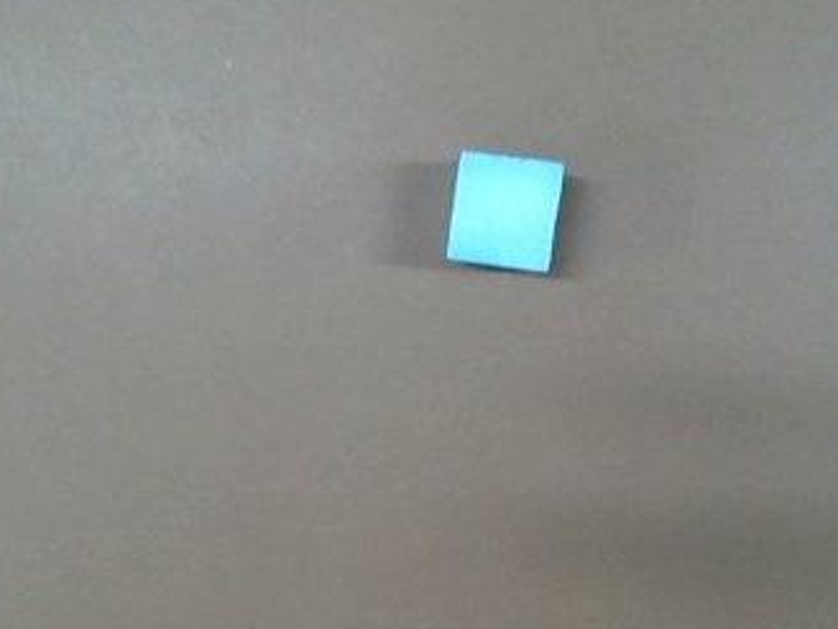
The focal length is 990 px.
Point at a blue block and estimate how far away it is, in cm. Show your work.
Location: (507, 198)
Edge pixels: (498, 268), (513, 156)
Apparent size = √((513 - 498)² + (268 - 156)²) = 113 px
True size ≈ 6.3 cm
Depth = focal length · true size / apparent size = 990 · 6.3 / 113 = 55.2 cm
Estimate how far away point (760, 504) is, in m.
0.642
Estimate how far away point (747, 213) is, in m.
0.618
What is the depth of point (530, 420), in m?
0.637
